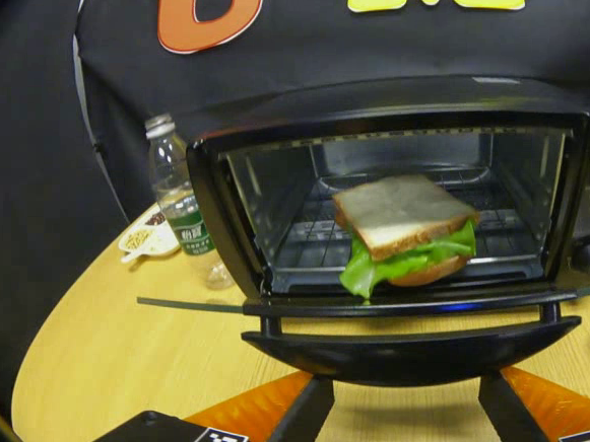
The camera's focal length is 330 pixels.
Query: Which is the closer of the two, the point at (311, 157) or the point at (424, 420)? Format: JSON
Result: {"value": "point at (424, 420)"}
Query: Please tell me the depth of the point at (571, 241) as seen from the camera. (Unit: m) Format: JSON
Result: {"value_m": 0.172}
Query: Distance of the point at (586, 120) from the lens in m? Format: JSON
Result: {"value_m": 0.129}
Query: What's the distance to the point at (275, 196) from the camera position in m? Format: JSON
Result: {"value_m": 0.305}
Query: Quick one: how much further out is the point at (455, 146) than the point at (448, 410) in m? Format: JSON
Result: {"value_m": 0.193}
